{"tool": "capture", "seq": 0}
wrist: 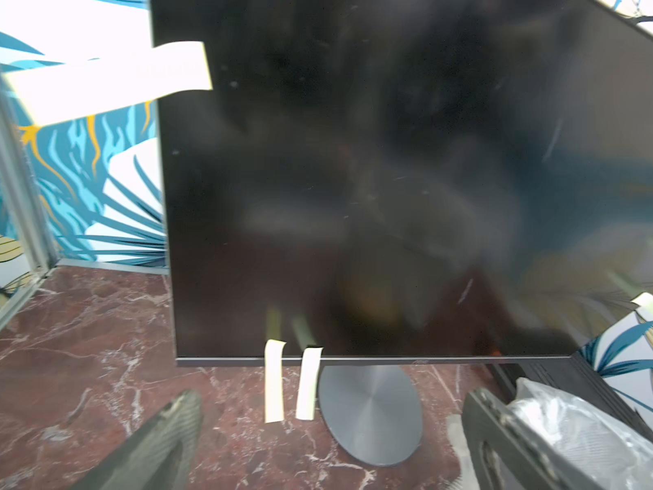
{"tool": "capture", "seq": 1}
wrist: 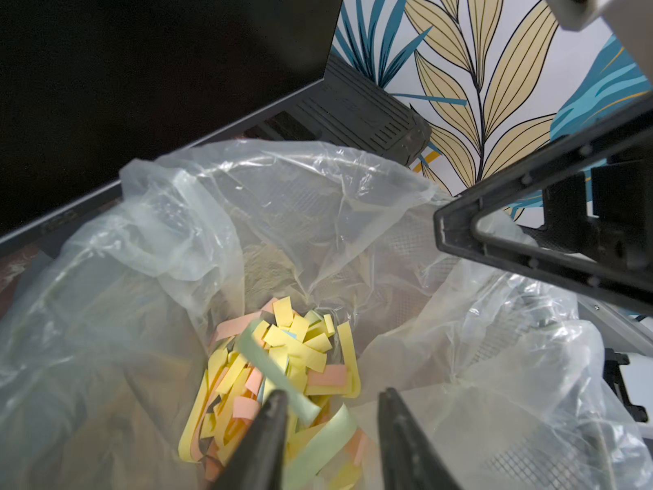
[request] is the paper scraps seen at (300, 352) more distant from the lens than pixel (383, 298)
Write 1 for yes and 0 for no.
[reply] 1
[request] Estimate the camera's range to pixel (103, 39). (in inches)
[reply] Roughly 6.1 inches from the viewpoint.
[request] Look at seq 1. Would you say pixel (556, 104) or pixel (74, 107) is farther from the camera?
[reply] Pixel (556, 104) is the more distant one.
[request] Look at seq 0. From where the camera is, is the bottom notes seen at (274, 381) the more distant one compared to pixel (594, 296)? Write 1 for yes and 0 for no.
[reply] 0
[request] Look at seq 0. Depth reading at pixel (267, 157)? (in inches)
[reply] It's roughly 6.8 inches from the lens.
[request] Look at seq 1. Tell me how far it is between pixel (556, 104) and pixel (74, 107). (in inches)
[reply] 23.1 inches
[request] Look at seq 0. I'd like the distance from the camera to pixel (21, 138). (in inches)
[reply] Maybe 18.0 inches.
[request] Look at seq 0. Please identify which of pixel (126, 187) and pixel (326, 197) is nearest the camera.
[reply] Looks like pixel (326, 197).
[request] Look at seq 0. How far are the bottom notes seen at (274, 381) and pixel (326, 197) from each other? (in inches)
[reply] Looks like 7.6 inches.
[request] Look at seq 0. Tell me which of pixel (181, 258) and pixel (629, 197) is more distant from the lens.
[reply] Pixel (629, 197), by depth.
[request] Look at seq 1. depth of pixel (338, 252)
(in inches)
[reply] Approximately 8.2 inches.
